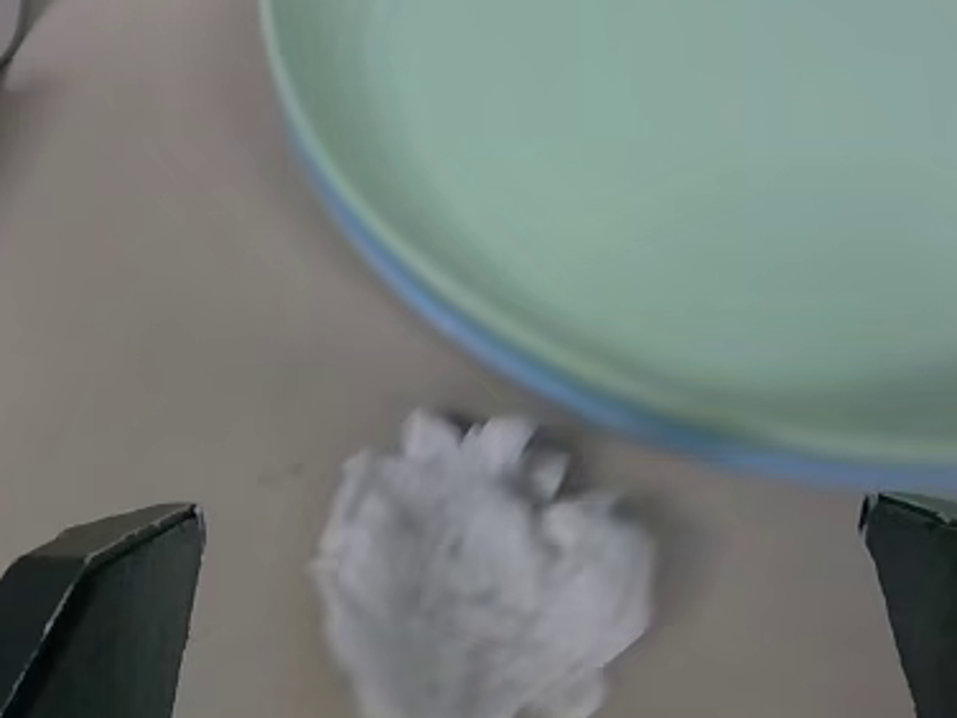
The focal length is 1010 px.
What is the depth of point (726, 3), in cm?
20.8
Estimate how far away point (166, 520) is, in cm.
9.3
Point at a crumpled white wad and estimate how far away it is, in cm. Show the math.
Location: (477, 609)
Opposite edges: (332, 501), (611, 669)
Span in the image = √((611 - 332)² + (669 - 501)²) = 326 px
Actual span ≈ 4.9 cm
Distance = focal length × actual span / span in the image = 1010 × 4.9 / 326 = 15.2 cm
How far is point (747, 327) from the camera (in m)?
0.167
